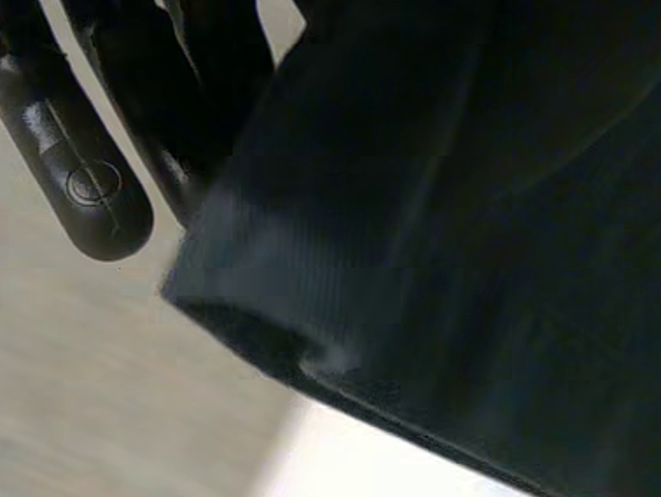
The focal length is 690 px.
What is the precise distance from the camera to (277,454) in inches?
31.29

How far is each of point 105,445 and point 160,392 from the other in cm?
8.0

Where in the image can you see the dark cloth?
(569, 170)

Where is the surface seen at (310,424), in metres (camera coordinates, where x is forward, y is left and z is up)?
(0.760, 0.023, -0.194)

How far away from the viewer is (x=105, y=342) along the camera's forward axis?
0.718 metres

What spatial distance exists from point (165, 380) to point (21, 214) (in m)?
0.232

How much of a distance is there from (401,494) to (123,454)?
1.099ft

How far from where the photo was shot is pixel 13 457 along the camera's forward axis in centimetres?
69.8

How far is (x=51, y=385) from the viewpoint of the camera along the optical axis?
70.4 centimetres

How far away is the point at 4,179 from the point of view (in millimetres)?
670

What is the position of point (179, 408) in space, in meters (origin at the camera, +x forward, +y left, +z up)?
(0.752, 0.168, -0.177)

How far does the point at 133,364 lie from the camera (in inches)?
28.78

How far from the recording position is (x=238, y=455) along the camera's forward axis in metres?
0.780

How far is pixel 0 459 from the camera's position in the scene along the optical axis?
69.4 centimetres
